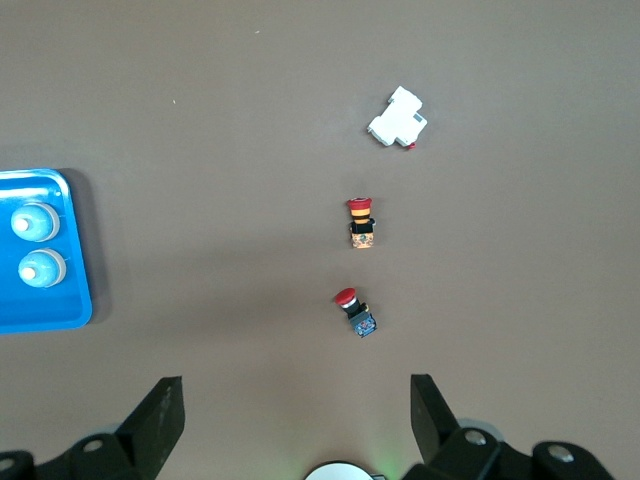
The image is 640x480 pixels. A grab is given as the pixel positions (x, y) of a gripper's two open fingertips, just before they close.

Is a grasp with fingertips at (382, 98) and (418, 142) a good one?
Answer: Yes

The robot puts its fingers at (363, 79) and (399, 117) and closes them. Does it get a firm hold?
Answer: No

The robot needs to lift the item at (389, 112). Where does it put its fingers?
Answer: [[378, 107], [420, 141]]

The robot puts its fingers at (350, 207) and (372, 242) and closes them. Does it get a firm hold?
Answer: No

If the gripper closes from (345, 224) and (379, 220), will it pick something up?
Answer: Yes

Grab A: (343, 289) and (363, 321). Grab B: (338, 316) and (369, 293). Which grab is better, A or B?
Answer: B

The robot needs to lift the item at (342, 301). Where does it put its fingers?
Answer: [[342, 318], [370, 300]]

